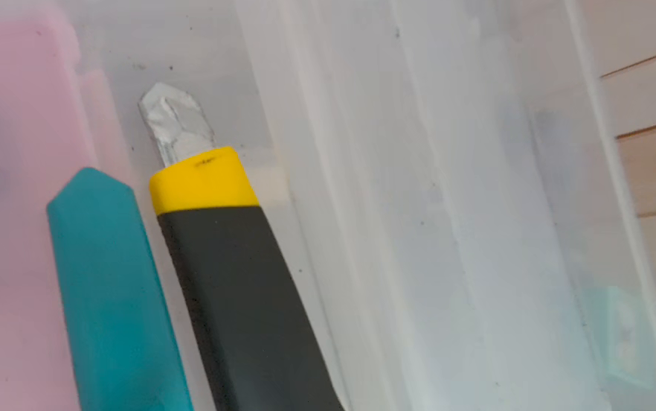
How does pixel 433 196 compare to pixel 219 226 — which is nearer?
pixel 219 226

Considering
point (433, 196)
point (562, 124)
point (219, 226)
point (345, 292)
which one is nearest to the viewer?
point (345, 292)

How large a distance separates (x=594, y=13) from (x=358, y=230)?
46.7 centimetres

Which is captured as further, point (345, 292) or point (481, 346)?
point (481, 346)

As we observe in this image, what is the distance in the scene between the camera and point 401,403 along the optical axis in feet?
0.36

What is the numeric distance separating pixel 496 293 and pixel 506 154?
44 mm

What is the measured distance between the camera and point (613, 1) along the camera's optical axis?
48.7 cm

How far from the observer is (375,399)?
4.42 inches

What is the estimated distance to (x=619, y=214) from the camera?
195mm

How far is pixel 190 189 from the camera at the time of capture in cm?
13.4

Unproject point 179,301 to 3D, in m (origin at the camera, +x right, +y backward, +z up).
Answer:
(-0.042, -0.133, -0.025)

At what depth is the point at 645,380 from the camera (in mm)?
199

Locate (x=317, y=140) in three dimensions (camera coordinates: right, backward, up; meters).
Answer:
(-0.003, -0.106, 0.012)

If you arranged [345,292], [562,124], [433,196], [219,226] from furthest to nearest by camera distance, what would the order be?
[562,124], [433,196], [219,226], [345,292]

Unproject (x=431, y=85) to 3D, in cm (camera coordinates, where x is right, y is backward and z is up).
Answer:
(2.8, -16.3, 3.3)

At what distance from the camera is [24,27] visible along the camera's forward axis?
11.6cm

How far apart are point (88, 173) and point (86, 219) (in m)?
0.01

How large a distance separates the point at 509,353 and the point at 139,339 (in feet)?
0.37

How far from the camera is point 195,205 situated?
13.4cm

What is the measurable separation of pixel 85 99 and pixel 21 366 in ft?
0.33

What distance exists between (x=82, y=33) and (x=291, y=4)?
6.6 cm

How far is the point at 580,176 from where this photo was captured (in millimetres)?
197
